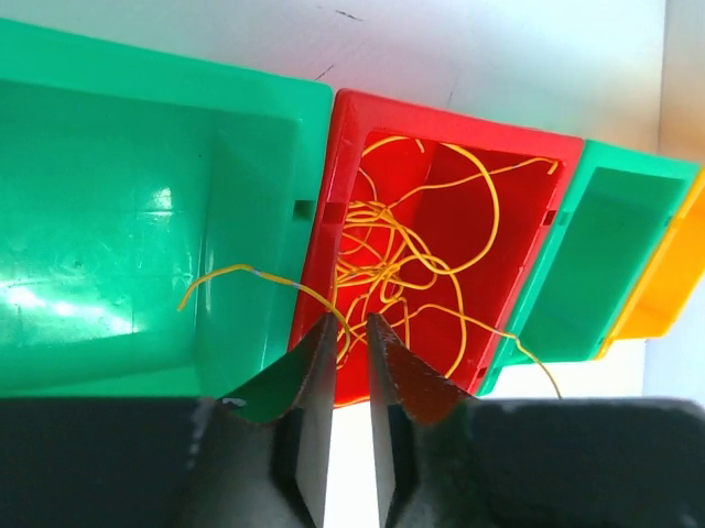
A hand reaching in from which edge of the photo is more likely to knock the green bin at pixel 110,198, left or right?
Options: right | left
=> left
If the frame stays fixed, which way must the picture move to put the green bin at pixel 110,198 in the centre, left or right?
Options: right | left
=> right
